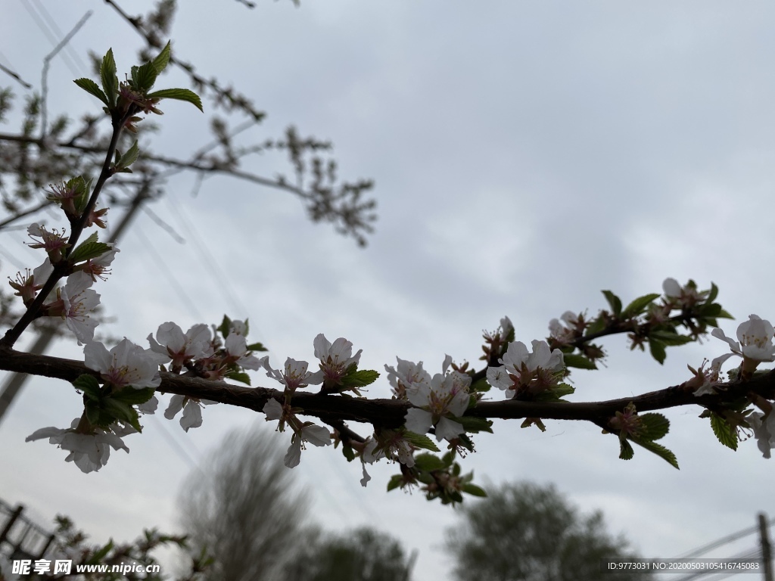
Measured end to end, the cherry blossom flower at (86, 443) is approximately 23mm.
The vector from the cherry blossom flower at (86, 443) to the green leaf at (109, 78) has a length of 84mm.
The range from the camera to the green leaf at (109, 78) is 159mm.
